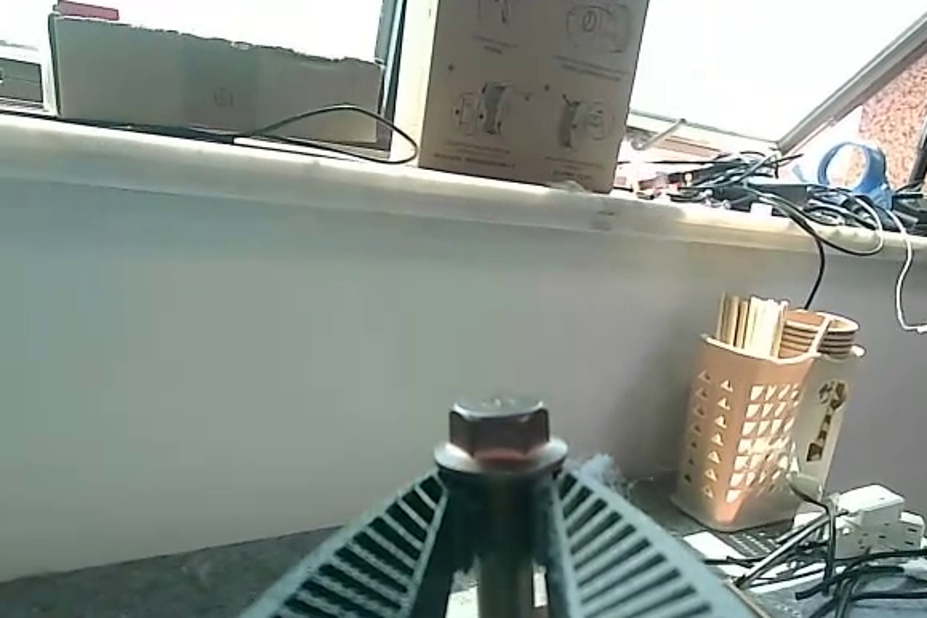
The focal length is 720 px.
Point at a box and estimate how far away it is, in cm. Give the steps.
Location: (517, 69)
Endpoints: (402, 56), (631, 85)
Apparent size = √((631 - 402)² + (85 - 56)²) = 231 px
True size ≈ 19.7 cm
Depth = focal length · true size / apparent size = 720 · 19.7 / 231 = 61.4 cm
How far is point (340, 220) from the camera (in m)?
0.487
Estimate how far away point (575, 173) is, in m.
0.626
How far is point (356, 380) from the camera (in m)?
0.527
